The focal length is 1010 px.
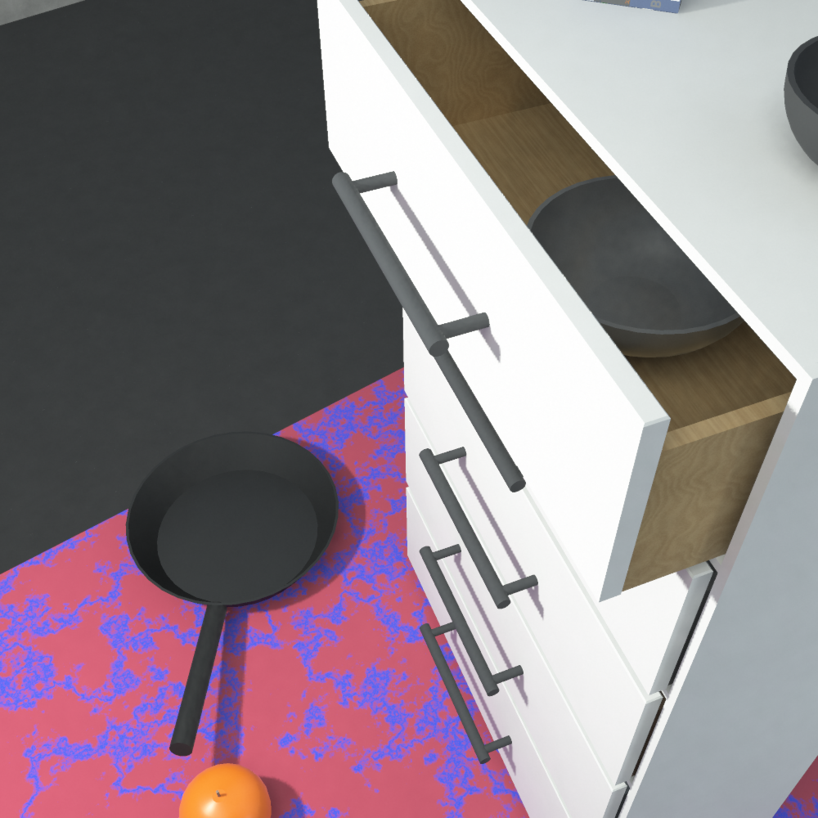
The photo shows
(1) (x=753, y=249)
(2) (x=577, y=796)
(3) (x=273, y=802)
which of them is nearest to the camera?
(1) (x=753, y=249)

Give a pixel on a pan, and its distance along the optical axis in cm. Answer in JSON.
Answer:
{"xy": [228, 536], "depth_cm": 117.8}

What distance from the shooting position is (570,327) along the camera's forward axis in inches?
16.43

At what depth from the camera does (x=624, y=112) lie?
1.652 ft

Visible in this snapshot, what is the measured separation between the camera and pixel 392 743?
1.016 meters

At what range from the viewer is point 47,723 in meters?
1.033

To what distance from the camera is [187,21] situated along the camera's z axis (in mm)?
3273

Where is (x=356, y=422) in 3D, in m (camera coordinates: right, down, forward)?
(-0.067, 0.017, 1.296)

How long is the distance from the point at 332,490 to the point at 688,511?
754 mm

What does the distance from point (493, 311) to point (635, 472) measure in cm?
13.0

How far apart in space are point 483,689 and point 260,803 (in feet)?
0.768

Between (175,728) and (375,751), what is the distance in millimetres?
199

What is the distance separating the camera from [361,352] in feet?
7.480

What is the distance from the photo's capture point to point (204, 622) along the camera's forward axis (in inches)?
41.62

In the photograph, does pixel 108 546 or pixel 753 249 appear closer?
pixel 753 249

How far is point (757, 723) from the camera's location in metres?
0.684

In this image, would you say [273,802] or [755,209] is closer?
[755,209]

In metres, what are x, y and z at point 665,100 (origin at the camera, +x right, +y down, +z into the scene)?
(0.129, -0.155, 0.510)
